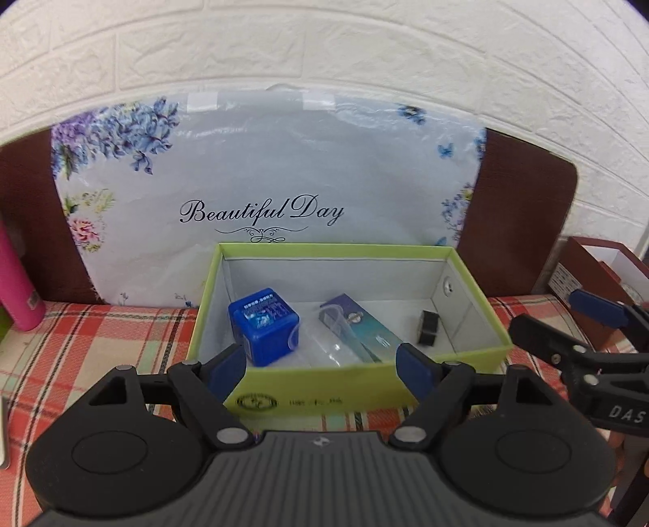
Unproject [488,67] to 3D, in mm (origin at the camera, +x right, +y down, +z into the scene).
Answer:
(189, -233, 239)

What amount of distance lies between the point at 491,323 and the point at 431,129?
203 mm

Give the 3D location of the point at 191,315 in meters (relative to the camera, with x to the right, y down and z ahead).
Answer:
(-0.162, 0.052, 0.351)

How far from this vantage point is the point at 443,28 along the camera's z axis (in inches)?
8.42

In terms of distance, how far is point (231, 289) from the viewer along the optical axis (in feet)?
1.111

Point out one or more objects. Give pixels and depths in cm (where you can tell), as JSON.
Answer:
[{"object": "clear plastic cup", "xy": [328, 343]}, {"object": "green open box", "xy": [357, 389], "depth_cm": 23.2}, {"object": "long purple-teal carton", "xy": [360, 328], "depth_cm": 32.4}, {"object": "blue cube", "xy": [264, 324], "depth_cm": 27.8}, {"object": "pink bottle", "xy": [16, 292]}, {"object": "black tape roll", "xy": [428, 327], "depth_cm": 32.5}]

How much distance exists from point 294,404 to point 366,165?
9.19 inches

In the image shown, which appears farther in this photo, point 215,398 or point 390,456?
point 215,398

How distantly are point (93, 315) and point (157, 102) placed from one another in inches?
11.37

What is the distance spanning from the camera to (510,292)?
0.430 m

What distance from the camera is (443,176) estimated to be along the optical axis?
0.297m

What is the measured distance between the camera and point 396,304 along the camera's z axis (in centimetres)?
38.4

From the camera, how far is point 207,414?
0.220 ft

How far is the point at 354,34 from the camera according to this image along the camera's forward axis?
0.718ft

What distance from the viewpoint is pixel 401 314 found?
1.216 feet

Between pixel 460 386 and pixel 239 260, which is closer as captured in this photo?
pixel 460 386

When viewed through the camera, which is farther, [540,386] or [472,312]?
[472,312]

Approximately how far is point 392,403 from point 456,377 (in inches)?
7.85
